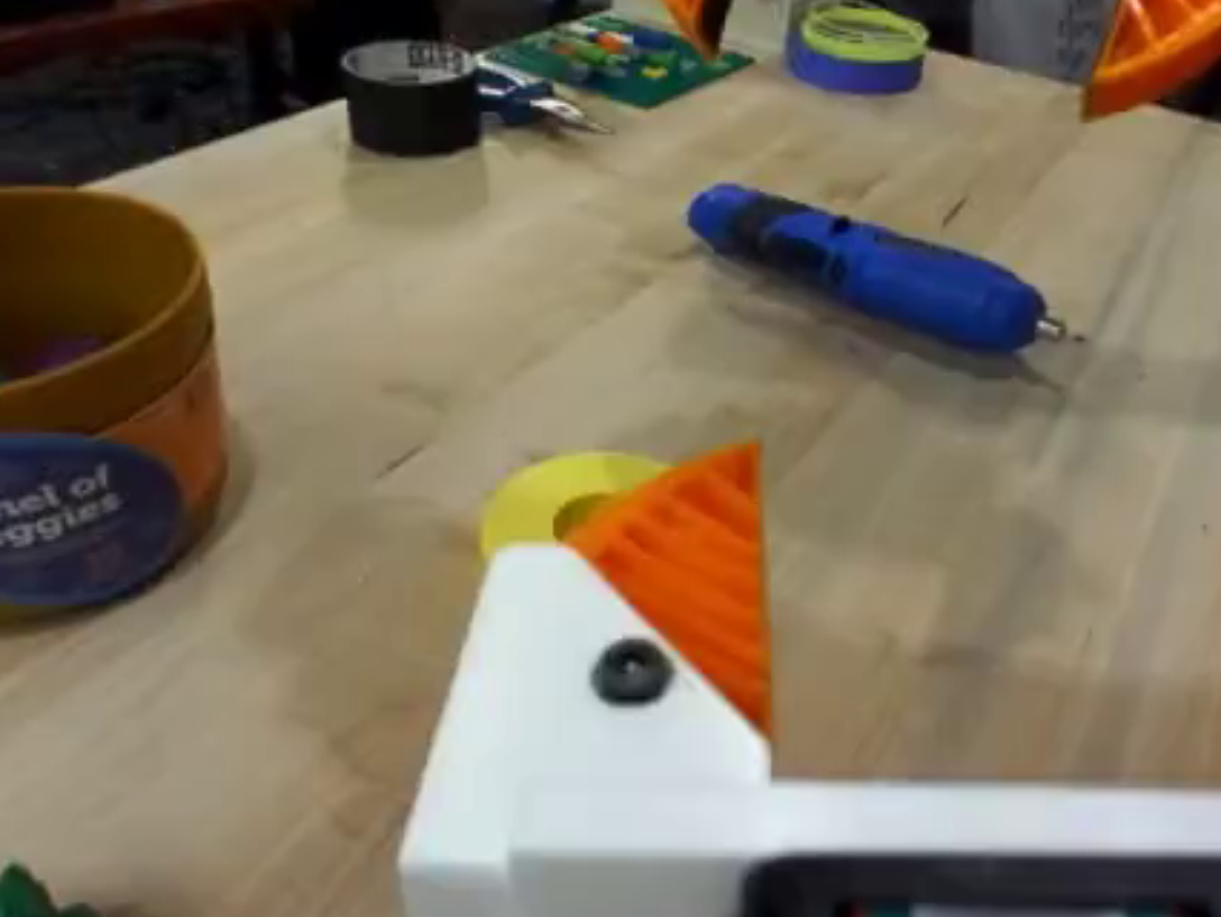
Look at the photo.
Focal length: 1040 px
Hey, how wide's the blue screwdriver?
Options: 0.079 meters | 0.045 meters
0.045 meters
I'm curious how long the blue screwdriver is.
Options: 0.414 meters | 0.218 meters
0.218 meters
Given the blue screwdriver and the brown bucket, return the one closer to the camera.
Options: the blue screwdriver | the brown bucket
the brown bucket
